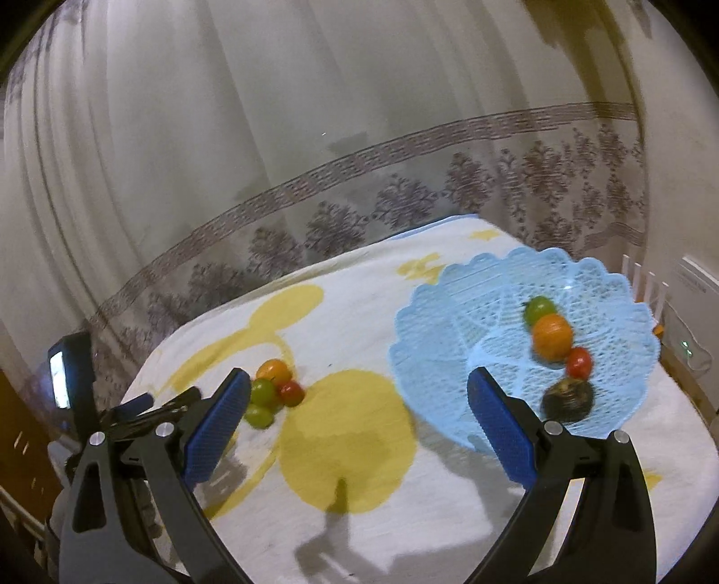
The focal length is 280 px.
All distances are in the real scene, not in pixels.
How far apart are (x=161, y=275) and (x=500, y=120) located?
824mm

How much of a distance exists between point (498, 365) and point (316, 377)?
194mm

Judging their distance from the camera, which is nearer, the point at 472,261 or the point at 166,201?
the point at 472,261

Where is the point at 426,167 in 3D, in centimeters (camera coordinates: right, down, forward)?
(14.5, -26.1, 51.5)

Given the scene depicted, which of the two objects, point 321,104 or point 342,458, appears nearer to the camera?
point 342,458

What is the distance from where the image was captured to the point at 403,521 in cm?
14.0

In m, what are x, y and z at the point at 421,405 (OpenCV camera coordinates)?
(0.041, 0.069, 0.159)

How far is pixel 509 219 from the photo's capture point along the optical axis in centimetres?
48.7

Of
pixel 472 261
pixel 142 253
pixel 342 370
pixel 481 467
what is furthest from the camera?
pixel 142 253

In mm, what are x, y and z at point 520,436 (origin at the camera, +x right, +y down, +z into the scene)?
(50, 43, 65)

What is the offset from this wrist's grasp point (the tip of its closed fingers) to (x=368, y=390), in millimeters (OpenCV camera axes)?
(10, 57, 128)

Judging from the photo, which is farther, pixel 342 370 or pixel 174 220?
pixel 174 220

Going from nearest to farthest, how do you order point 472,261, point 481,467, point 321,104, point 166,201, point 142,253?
1. point 481,467
2. point 472,261
3. point 321,104
4. point 166,201
5. point 142,253

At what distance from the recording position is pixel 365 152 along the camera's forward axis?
502 millimetres

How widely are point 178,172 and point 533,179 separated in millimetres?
763

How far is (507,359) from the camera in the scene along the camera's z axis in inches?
8.26

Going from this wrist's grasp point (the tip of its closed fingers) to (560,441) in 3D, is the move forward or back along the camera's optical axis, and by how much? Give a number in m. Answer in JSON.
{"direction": "back", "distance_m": 0.073}

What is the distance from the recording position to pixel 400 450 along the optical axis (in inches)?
7.52

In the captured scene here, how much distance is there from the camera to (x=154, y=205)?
0.49 metres

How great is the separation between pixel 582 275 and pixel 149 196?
0.77 m

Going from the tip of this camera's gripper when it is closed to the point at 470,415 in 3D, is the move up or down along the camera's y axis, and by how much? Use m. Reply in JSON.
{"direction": "down", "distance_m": 0.051}

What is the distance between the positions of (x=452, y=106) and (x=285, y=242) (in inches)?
18.49

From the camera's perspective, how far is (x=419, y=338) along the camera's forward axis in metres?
0.23

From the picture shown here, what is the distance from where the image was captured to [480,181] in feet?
1.75

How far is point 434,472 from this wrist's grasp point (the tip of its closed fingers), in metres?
0.11

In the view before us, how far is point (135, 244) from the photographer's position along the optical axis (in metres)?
0.52

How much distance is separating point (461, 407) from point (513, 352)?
7.5 centimetres
